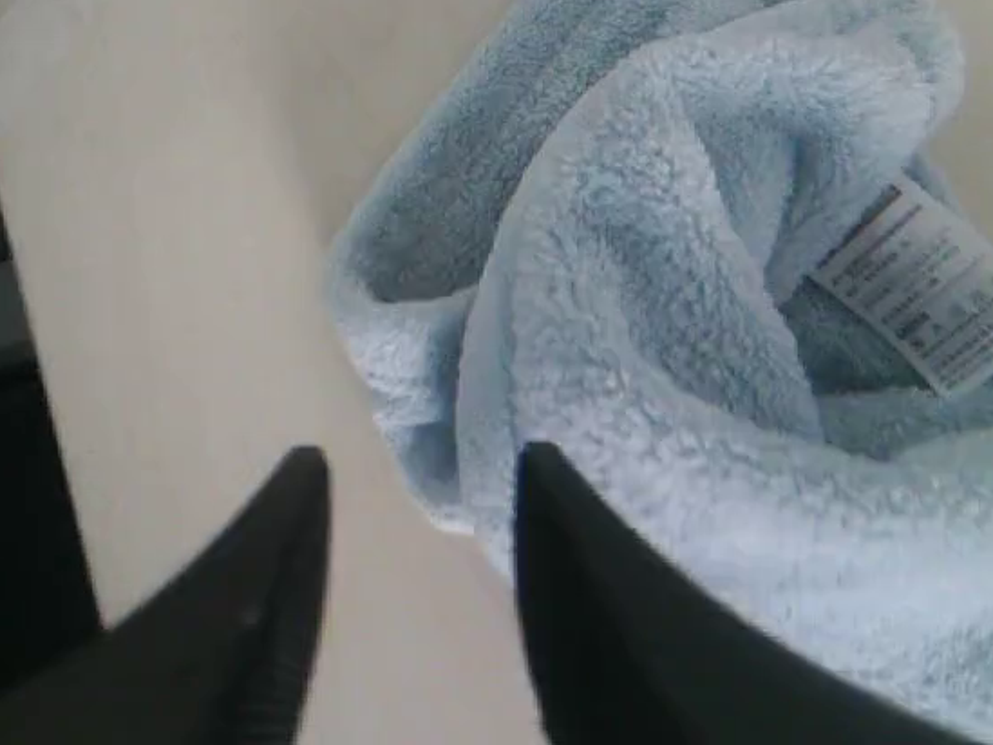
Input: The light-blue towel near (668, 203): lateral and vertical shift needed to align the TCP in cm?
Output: right by 4.7 centimeters, then up by 2.6 centimeters
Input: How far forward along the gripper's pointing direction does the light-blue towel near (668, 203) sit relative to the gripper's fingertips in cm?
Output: around 6.1 centimeters
